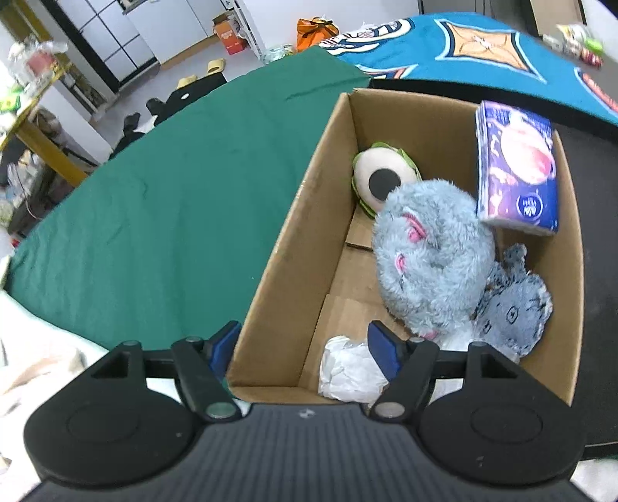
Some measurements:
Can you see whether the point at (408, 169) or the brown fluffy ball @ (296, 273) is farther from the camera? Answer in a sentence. I'd need a view that shows the brown fluffy ball, and this one doesn't.
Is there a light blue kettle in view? No.
depth from camera for the point at (489, 225)
Tell me briefly. Roughly 128 millimetres from the viewpoint.
What's the depth to the green cloth @ (162, 201)? Tell me briefly. 345 millimetres.
